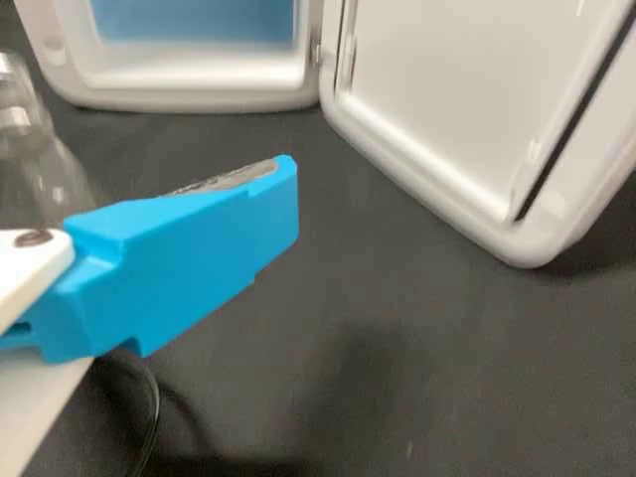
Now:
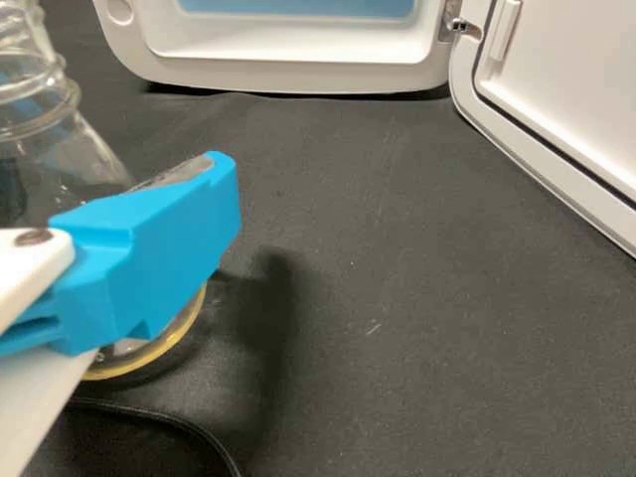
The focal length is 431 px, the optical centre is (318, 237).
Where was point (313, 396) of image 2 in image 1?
[230, 312]
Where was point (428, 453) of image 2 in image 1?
[303, 334]
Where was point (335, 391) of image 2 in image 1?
[245, 307]
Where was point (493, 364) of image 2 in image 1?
[347, 282]
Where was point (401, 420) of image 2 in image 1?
[287, 319]
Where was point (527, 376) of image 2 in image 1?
[367, 287]
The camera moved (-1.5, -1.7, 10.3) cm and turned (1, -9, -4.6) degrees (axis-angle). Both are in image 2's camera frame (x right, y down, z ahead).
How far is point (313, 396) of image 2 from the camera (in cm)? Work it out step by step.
Same point in image 1: (230, 312)
Lens distortion: small
Without the rotation = (230, 312) rotated by (-1, 9, 4.6) degrees = (293, 314)
Disparity in y = 314 - 396 = -82 px
Pixels from centre = 314 - 237 = 77 px
Depth = (focal length · move down - pixels from centre · move ahead) / disparity = (431 · (-1.7) - 77 · 10.3) / (-82) = (-732.7 - 793.1) / (-82) = -1525.8 / (-82) = 18.6 cm
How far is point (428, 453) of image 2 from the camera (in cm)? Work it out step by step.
Same point in image 1: (303, 334)
Lens distortion: small
Without the rotation = (303, 334) rotated by (-1, 9, 4.6) degrees = (363, 344)
Disparity in y = 344 - 453 = -109 px
Pixels from centre = 344 - 237 = 107 px
Depth = (focal length · move down - pixels from centre · move ahead) / disparity = (431 · (-1.7) - 107 · 10.3) / (-109) = (-732.7 - 1102.1) / (-109) = -1834.8 / (-109) = 16.8 cm
